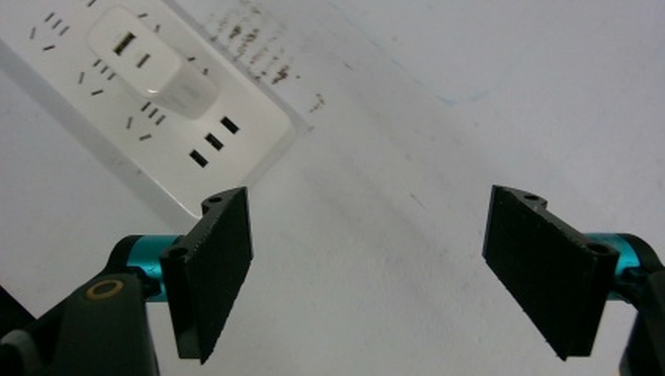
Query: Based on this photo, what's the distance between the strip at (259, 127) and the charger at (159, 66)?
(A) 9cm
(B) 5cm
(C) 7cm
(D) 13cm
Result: C
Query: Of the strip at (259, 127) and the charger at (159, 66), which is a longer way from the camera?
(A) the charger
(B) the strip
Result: B
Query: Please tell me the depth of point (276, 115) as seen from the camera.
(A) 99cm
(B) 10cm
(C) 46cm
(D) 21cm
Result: D
